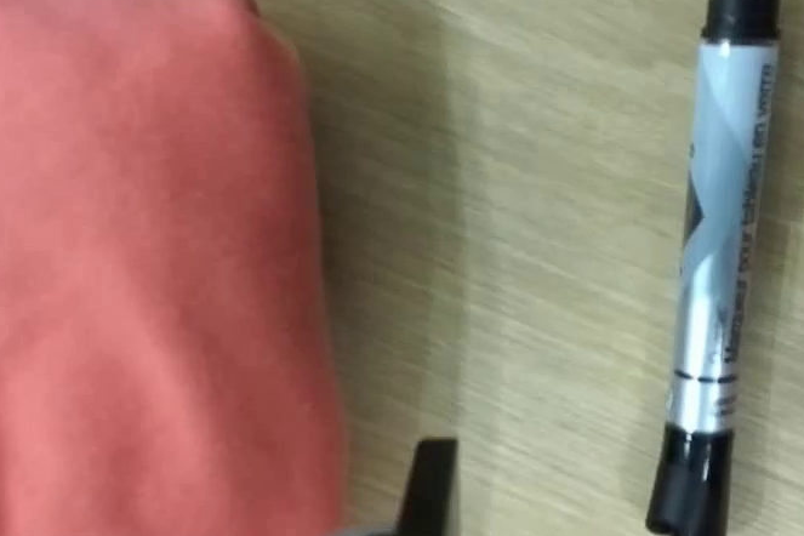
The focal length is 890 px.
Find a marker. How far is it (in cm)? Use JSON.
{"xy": [717, 241], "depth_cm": 19.2}
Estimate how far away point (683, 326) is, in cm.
20.2
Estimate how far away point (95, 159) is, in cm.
17.0
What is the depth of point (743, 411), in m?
0.22
